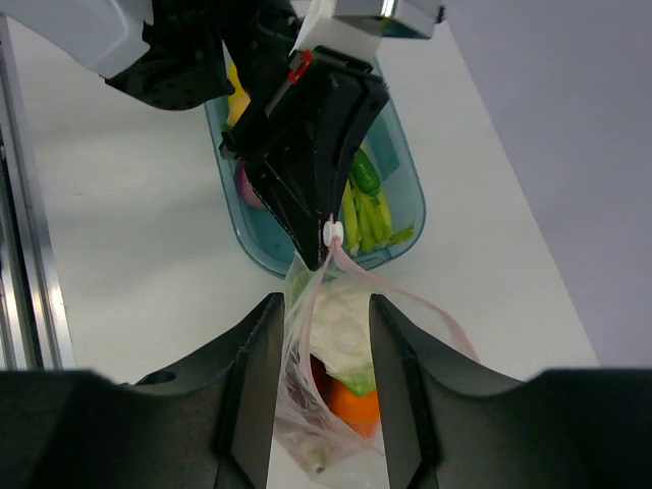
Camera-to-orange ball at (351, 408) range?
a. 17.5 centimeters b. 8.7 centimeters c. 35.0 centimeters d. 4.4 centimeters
c.

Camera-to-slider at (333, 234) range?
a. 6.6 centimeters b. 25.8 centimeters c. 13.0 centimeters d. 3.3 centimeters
b.

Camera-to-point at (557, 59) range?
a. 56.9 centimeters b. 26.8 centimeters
a.

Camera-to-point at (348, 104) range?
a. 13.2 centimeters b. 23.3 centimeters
b.

